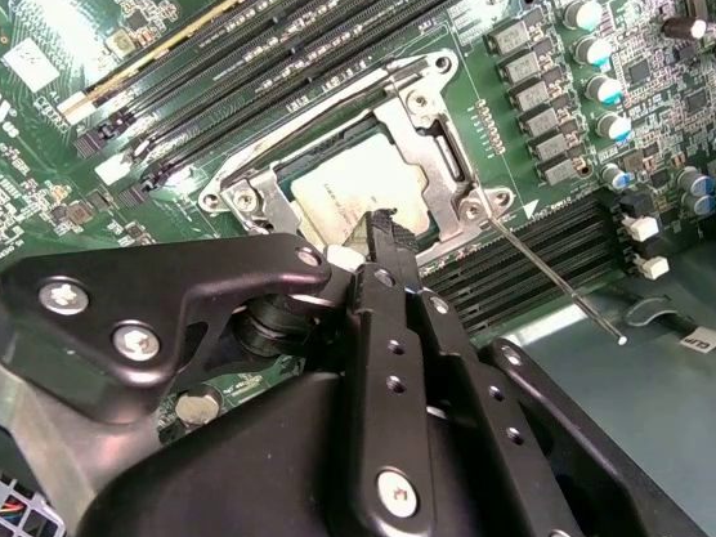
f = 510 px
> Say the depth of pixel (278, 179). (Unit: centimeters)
17.9 centimeters.
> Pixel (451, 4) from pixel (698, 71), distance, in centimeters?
9.2 centimeters.
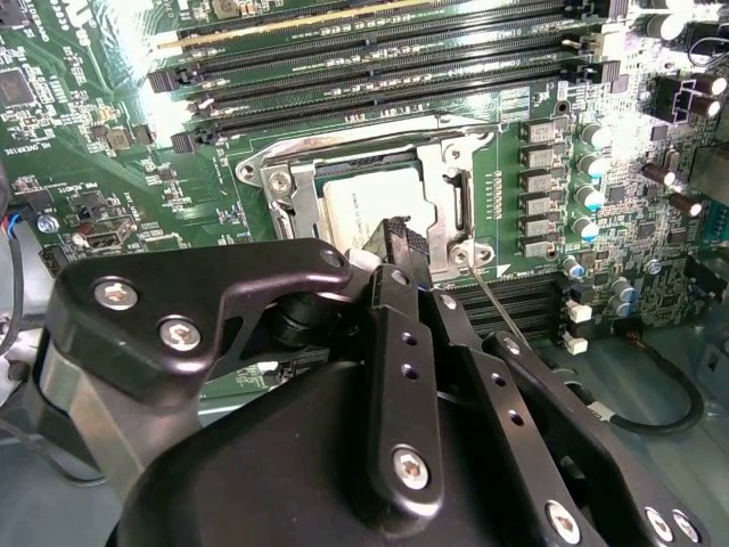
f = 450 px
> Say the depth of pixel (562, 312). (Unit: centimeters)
20.9 centimeters.
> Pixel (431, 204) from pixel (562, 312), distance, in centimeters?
8.4 centimeters.
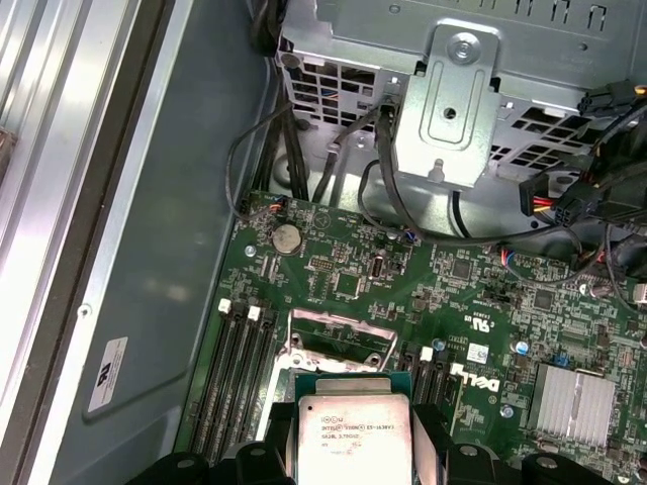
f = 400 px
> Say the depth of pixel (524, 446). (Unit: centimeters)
26.3 centimeters.
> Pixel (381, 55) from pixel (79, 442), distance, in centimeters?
22.9 centimeters.
